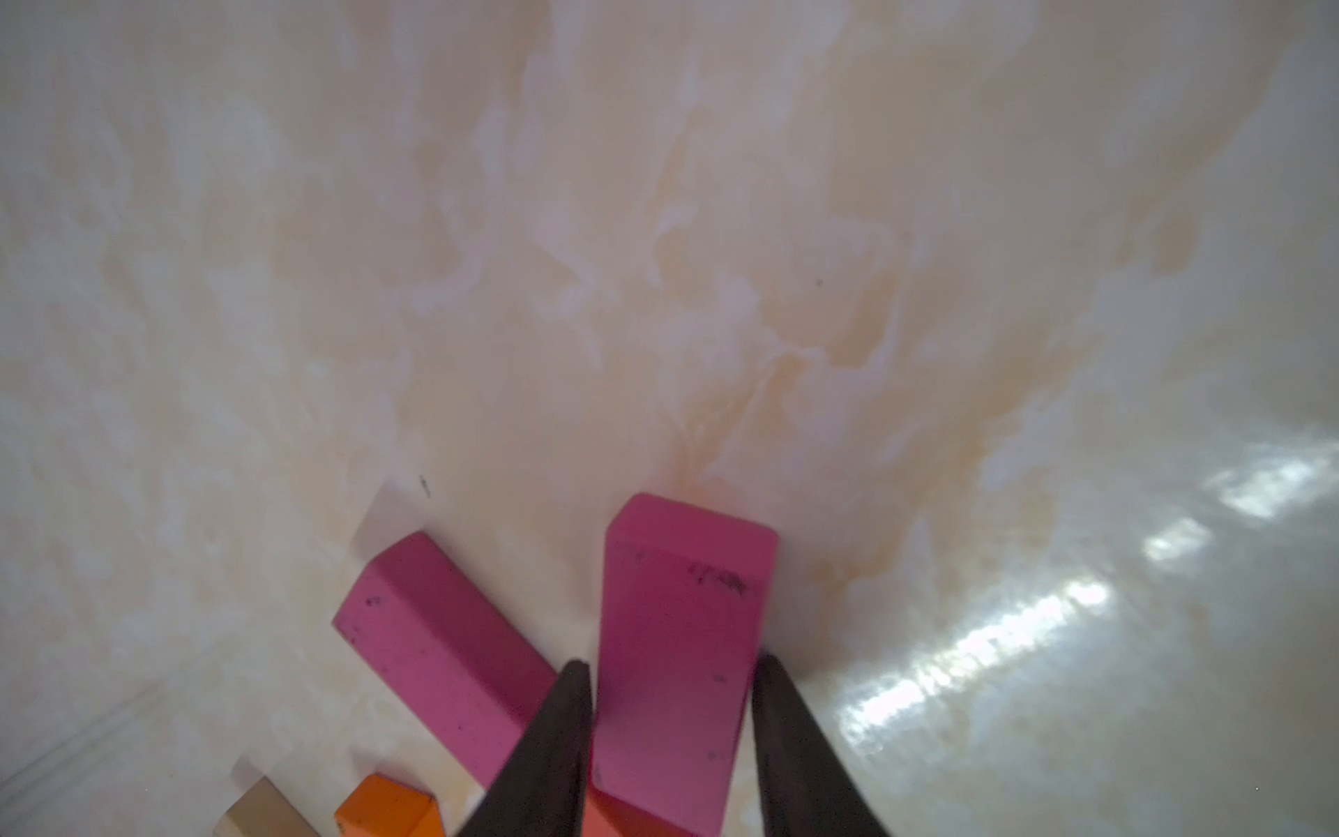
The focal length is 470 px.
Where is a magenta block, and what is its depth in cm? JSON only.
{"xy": [690, 562], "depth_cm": 7.6}
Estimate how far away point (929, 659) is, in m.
0.08
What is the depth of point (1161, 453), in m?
0.06
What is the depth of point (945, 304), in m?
0.07
